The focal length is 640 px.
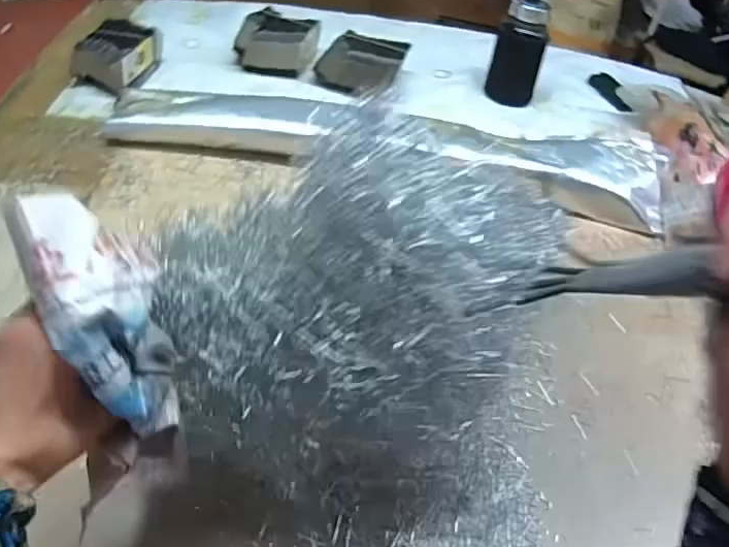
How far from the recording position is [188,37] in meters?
0.99

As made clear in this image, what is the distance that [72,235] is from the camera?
0.962 feet

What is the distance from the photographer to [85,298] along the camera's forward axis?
0.28 meters

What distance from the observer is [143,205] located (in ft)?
2.37

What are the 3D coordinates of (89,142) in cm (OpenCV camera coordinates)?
(-36.7, -18.2, 78.6)

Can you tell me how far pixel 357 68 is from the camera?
889 millimetres

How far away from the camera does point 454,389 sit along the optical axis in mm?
575

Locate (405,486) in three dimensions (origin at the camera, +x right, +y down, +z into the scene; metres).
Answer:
(0.034, 0.177, 0.508)

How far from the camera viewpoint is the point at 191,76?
89.8 centimetres

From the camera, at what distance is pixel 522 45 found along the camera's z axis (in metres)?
0.92

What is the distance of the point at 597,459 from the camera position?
55.5 cm
